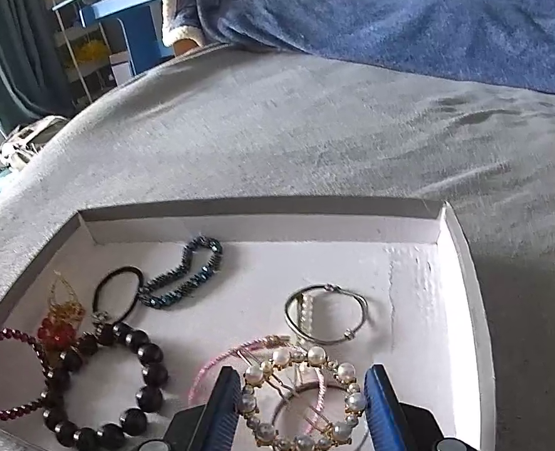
The distance between the camera and point column 520, row 36 comes out to 58.3 centimetres.
Measured from the camera, point column 349, row 88 sits behind point column 348, row 155 by 19.6 centimetres.
Seen from the camera, point column 93, row 202 lies at a depth of 38.8 centimetres.
The range from the camera to point column 183, row 1 is 83.0 centimetres.
The z-distance from the camera to point column 331, row 285 is 22.7 centimetres.
Point column 293, row 23 sits 80.2 centimetres from the camera.
